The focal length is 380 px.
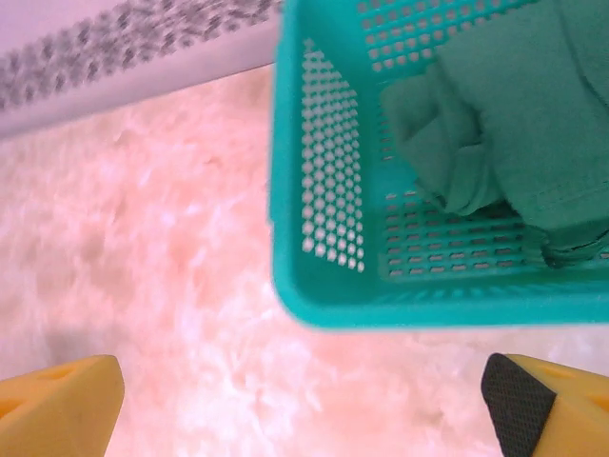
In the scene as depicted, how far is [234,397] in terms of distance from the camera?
1.015ft

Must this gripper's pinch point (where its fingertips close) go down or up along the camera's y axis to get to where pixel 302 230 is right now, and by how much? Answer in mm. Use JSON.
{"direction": "up", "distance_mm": 36}

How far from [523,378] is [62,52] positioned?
1.736 feet

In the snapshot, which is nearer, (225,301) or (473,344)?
(473,344)

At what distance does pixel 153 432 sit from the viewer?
1.074 ft

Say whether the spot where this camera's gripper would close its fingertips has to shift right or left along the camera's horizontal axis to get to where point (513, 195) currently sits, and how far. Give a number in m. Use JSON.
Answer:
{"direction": "right", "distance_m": 0.113}

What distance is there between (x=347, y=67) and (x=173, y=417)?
1.114ft

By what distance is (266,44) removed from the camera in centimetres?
40.5

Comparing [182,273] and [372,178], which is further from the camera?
[182,273]

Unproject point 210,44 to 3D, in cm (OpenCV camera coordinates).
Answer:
(-10.4, -20.8, 41.0)

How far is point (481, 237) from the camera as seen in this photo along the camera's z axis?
10.46 inches

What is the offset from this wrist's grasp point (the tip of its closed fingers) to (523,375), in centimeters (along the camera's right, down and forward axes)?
(4.6, -0.5, -1.4)

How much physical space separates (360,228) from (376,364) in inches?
3.98

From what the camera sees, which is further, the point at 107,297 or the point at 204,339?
the point at 107,297

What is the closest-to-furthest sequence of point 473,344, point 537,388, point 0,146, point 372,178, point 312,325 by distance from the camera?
point 537,388 < point 312,325 < point 473,344 < point 372,178 < point 0,146

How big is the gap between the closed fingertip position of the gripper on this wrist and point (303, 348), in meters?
0.215

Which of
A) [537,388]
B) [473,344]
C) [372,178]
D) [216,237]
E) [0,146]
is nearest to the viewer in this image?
[537,388]

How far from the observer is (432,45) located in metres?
0.305

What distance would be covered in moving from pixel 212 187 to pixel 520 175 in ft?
0.937

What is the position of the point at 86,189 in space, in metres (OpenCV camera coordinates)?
(-0.277, -0.054, 0.471)

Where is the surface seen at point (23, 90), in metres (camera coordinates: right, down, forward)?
(-0.369, -0.186, 0.485)

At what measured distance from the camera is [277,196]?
218mm

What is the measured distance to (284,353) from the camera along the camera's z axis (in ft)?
0.998

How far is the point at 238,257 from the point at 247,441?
0.154 meters

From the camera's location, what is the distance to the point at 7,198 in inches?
21.06

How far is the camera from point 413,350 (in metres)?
0.268

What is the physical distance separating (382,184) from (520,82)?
0.127m
